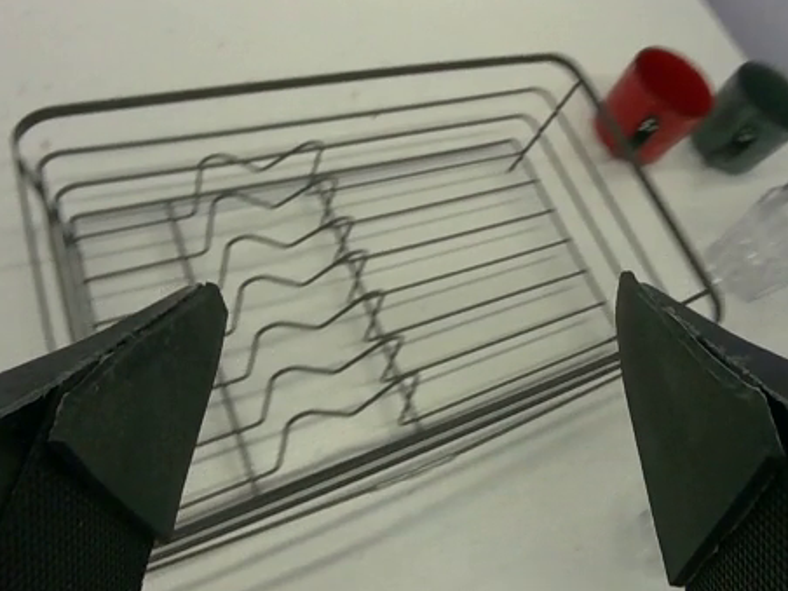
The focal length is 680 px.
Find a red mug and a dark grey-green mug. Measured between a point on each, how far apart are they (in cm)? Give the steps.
Red mug: at (651, 124), depth ≈ 62.4 cm
Dark grey-green mug: at (759, 114), depth ≈ 66.4 cm
Gap across the image ≈ 12.0 cm
Depth gap = 66.4 - 62.4 = 4.0 cm
Distance = sqrt(gap across the image^2 + depth gap^2) = sqrt(12.0^2 + 4.0^2) = 12.6 cm
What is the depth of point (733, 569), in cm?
8.6
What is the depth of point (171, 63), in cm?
55.4
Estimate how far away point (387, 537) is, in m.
0.429
